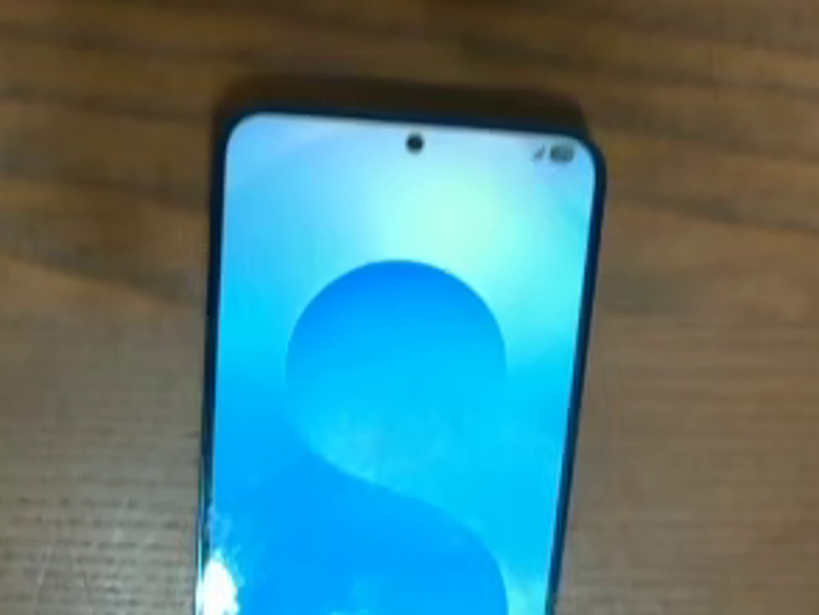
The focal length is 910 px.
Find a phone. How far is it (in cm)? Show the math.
Location: (406, 222)
Endpoints: (202, 471), (565, 490)
Apparent span = sqrt((565 - 202)^2 + (490 - 471)^2) = 363 px
Real span ≈ 7.4 cm
Depth = focal length * real span / apparent span = 910 * 7.4 / 363 = 18.6 cm
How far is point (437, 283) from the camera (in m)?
0.176
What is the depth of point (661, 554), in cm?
20.1
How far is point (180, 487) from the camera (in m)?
0.190
